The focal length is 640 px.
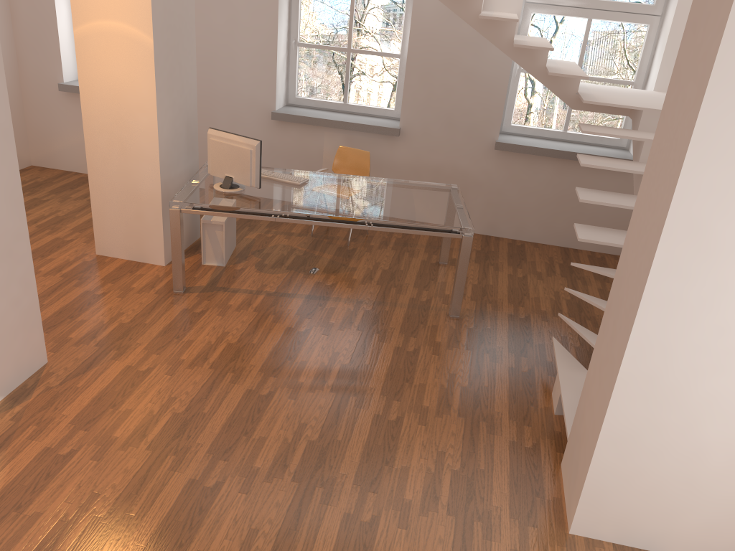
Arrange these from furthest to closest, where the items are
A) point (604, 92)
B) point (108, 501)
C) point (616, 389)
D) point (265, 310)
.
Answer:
1. point (604, 92)
2. point (265, 310)
3. point (108, 501)
4. point (616, 389)

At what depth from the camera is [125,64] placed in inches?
185

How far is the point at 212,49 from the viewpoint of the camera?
21.2ft

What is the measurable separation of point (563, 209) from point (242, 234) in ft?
10.5

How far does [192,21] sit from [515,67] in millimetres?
3095

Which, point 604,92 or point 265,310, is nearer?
point 265,310

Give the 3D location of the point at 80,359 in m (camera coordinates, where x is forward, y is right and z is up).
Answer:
(4.04, -1.82, -0.53)

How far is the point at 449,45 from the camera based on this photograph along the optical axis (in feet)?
19.7

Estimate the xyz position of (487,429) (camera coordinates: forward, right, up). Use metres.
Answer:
(3.77, 0.71, -0.91)

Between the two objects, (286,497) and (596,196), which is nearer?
(286,497)

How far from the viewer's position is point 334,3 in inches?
317

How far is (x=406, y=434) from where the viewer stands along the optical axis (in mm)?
3662

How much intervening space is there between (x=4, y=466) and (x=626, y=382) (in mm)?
2980

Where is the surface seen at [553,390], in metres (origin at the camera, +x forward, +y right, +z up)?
(4.12, 1.20, -0.74)

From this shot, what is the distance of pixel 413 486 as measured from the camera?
10.8 feet

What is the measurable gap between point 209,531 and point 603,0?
5.59m

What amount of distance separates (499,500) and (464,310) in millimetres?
2054

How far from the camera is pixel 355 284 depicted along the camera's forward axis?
5.36 meters

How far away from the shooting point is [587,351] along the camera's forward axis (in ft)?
15.4

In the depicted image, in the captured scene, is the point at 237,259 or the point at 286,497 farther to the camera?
the point at 237,259

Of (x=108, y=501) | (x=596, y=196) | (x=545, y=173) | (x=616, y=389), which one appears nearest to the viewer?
(x=616, y=389)

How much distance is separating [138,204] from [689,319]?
13.6ft

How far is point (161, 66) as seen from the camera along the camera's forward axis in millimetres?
4761
